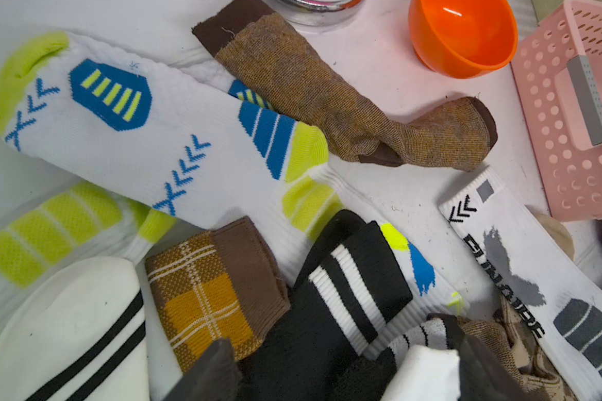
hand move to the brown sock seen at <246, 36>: 61 mm to the left, then 47 mm up, then 191 mm forward
